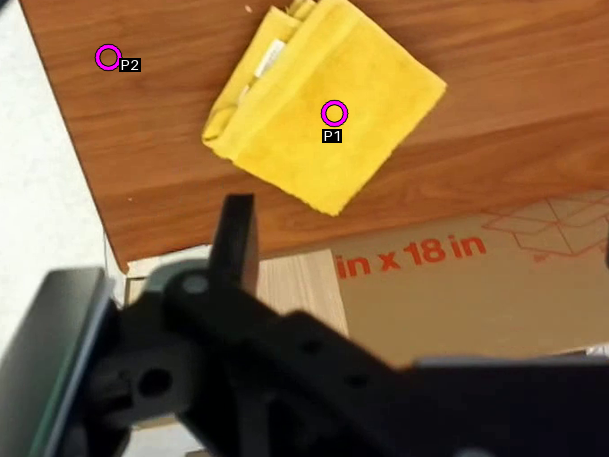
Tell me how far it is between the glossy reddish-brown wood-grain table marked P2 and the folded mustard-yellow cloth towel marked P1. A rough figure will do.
21 centimeters
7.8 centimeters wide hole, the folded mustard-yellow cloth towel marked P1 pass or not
No.
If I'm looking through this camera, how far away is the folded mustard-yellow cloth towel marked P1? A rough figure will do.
Roughly 63 centimeters.
